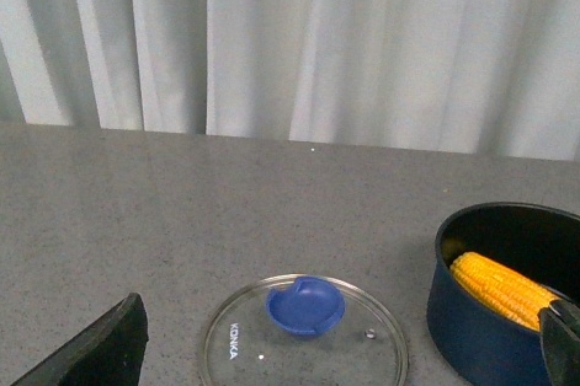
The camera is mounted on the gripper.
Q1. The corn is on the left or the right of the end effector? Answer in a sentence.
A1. To center on the corn, the arm must translate right.

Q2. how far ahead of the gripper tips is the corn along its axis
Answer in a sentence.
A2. Ignoring sideways offset, the corn is ahead of the fingertips along the gripper's axis by 8.6 in.

